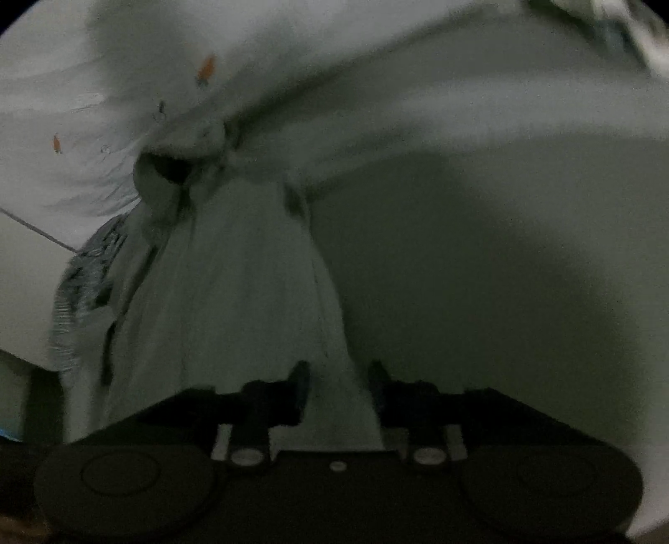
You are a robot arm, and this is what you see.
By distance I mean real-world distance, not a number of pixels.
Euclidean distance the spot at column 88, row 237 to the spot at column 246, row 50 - 0.689 m
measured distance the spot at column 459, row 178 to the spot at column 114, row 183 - 0.712 m
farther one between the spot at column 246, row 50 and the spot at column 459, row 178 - the spot at column 246, row 50
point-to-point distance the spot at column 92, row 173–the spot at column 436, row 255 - 0.747 m
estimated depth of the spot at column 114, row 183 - 0.545 m
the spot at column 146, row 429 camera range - 0.059 m
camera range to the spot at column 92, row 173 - 0.506 m
